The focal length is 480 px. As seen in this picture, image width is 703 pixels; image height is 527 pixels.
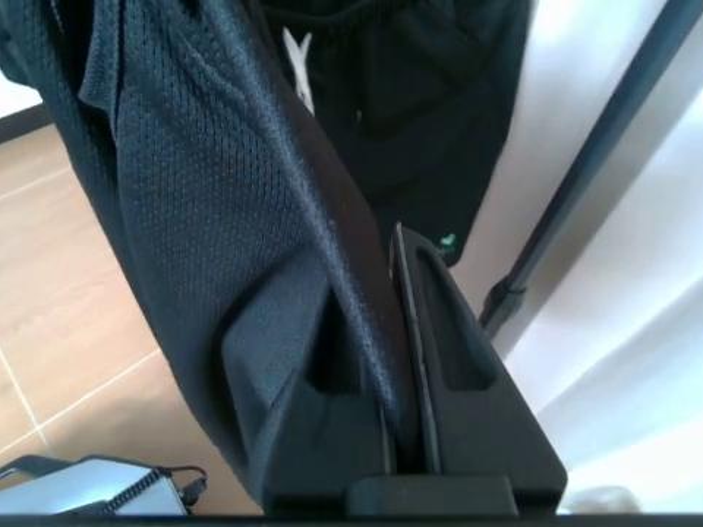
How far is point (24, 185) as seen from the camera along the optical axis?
1416 mm

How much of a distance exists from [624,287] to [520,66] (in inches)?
12.47

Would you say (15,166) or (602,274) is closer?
(602,274)

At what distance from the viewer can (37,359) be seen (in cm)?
113.6

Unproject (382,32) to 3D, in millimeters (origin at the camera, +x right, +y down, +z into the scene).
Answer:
(30, -216, 439)

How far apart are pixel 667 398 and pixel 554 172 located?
34.1cm

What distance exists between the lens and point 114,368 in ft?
3.750

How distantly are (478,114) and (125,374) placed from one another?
1.016 metres

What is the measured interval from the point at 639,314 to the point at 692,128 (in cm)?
30.2

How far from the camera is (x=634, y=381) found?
68.5 centimetres

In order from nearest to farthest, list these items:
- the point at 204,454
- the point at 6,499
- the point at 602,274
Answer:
the point at 602,274 → the point at 6,499 → the point at 204,454

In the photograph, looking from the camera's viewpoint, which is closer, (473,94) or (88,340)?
(473,94)

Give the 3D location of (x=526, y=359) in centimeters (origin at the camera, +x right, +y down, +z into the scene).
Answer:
(30.6, 16.8, 82.0)

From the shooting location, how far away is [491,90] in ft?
1.766

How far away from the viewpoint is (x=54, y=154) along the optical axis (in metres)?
1.493

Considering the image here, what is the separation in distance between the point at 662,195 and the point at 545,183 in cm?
16.9

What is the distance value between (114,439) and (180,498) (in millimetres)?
325

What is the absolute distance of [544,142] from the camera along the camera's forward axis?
1.961ft

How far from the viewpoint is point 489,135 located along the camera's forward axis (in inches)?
23.04

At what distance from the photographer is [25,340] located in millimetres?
1156

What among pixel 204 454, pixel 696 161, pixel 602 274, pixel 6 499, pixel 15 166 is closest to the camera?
pixel 696 161

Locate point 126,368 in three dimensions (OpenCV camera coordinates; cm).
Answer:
(-55.5, 25.9, 114.6)
